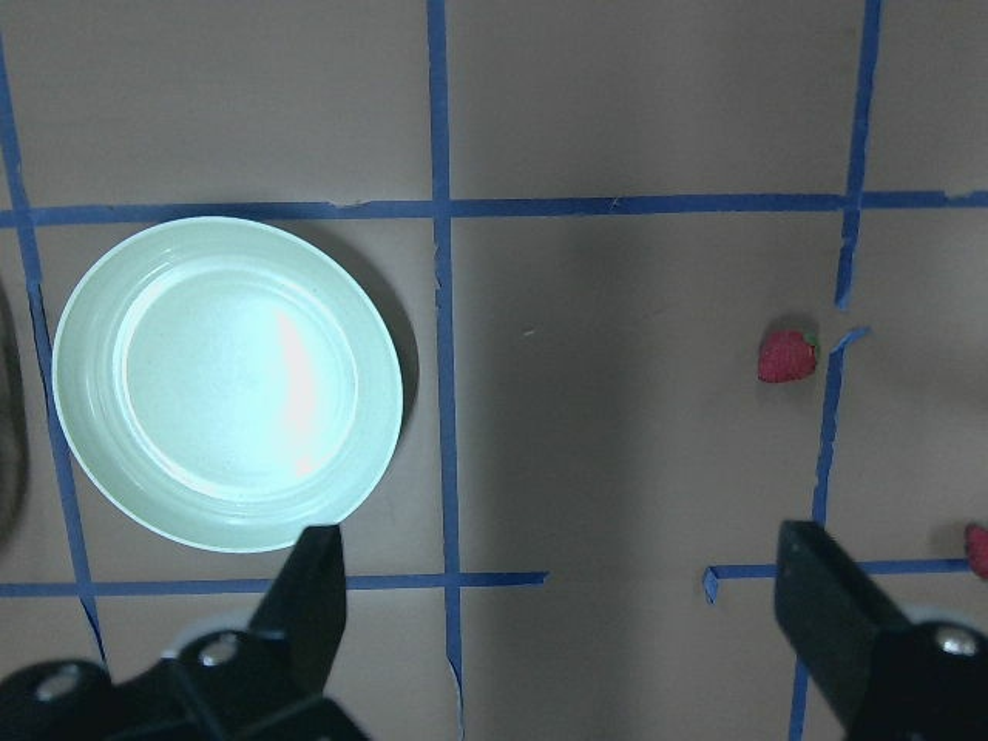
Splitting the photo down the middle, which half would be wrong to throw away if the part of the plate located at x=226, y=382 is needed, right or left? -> left
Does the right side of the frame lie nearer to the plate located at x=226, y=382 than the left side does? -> no
